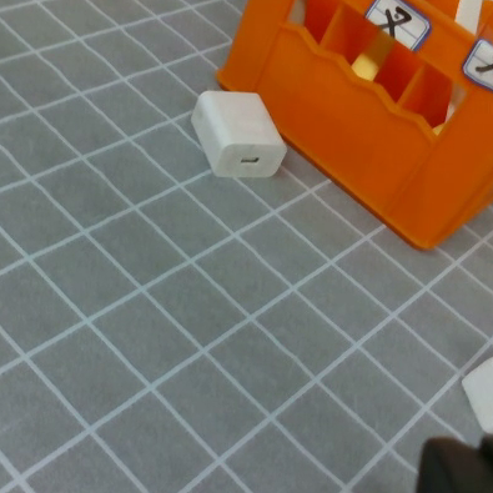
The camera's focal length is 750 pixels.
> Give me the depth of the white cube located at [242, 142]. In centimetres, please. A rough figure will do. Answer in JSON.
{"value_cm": 48}
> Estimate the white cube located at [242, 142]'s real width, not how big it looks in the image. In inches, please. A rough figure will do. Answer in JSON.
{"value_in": 2}
